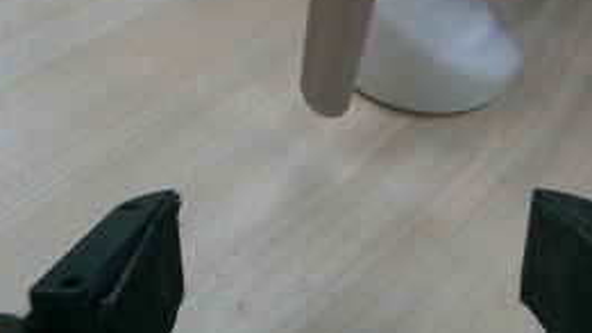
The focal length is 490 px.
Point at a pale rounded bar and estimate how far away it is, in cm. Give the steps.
Location: (341, 7)
Opposite edges: (310, 0), (371, 17)
Apparent size = √((371 − 310)² + (17 − 0)²) = 63 px
Real size ≈ 1.6 cm
Depth = focal length × real size / apparent size = 490 × 1.6 / 63 = 12.4 cm
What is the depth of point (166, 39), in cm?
19.4
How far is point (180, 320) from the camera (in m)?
0.130
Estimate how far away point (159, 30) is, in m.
0.197
